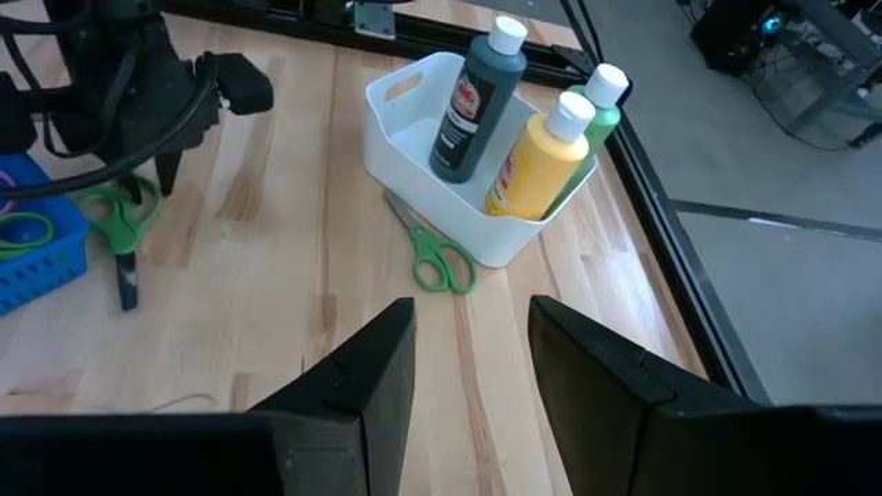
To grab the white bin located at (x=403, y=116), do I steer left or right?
Left.
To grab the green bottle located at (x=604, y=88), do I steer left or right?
Right.
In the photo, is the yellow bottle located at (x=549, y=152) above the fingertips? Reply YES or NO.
YES.
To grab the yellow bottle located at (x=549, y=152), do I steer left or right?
Right.
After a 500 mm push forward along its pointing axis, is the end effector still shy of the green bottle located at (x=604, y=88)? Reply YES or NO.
NO.
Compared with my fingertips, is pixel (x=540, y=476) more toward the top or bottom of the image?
Bottom.
